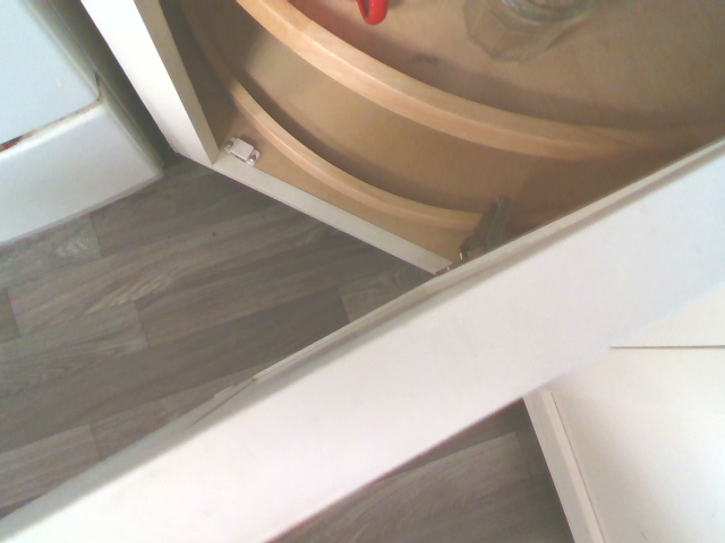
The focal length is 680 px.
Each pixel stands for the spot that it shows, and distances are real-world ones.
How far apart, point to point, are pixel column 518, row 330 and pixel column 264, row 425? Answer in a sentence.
The distance of pixel column 518, row 330 from pixel column 264, row 425 is about 0.048 m.

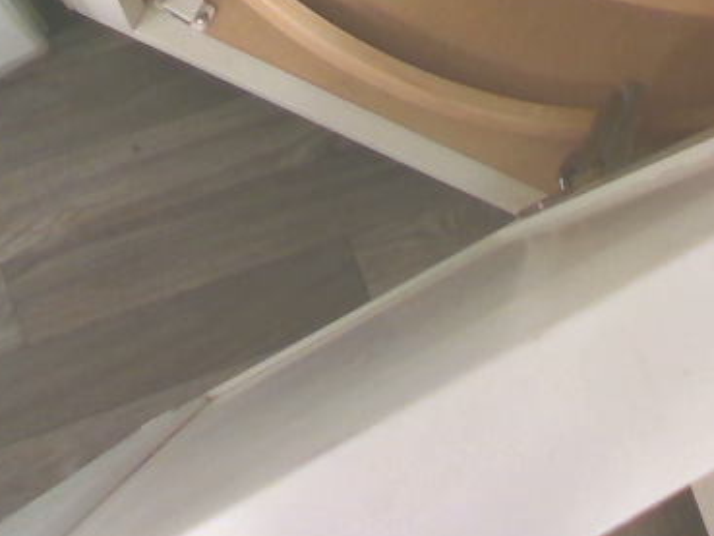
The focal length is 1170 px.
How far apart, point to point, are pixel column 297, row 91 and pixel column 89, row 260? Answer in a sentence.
The distance of pixel column 297, row 91 from pixel column 89, row 260 is about 0.209 m.

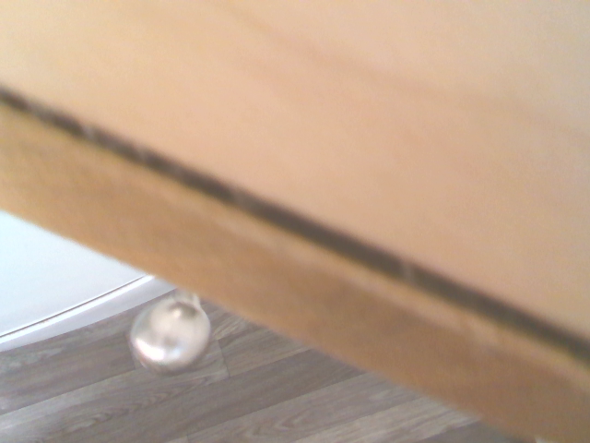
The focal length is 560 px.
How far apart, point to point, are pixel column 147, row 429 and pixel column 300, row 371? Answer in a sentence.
The distance of pixel column 147, row 429 from pixel column 300, row 371 is about 0.268 m.

